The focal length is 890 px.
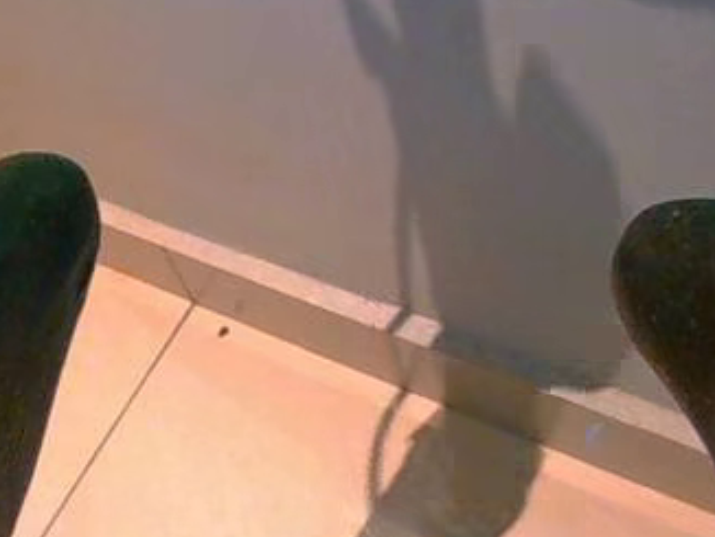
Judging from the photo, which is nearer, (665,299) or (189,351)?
(665,299)

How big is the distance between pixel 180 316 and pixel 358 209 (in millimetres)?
292

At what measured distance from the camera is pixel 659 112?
359 millimetres

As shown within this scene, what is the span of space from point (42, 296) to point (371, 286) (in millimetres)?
563

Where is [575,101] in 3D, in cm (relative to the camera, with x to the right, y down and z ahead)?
(9.2, -7.1, 37.6)

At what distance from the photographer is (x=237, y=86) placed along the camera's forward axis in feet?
1.603

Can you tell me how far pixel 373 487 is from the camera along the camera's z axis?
2.275 ft

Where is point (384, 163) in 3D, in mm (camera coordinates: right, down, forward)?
(14, -59, 489)

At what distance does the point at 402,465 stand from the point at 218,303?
0.208 m

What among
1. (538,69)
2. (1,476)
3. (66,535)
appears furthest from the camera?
(66,535)

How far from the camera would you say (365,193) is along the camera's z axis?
532 mm

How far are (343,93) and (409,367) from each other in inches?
11.76

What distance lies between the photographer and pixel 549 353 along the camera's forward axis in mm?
605

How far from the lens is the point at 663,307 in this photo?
9.5 centimetres

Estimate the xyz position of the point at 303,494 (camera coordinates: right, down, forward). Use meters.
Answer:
(-0.044, 0.173, 0.702)

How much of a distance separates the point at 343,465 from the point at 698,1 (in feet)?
1.605

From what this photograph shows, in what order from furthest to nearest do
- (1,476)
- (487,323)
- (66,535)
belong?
(66,535), (487,323), (1,476)

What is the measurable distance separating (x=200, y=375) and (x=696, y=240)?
696 mm

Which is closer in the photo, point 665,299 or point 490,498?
point 665,299

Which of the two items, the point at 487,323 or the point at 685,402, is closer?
the point at 685,402

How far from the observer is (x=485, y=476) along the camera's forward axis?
68.3 centimetres

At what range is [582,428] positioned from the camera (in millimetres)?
642

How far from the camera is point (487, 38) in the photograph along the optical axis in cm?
36.8
